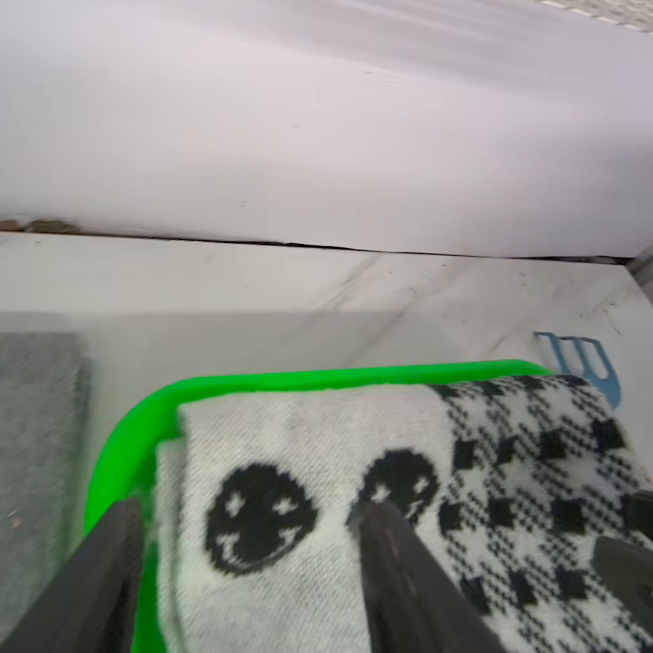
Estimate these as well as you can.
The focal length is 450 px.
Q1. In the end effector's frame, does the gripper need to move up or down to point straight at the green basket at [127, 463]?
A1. down

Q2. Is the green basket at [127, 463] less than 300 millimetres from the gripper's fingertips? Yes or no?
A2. yes

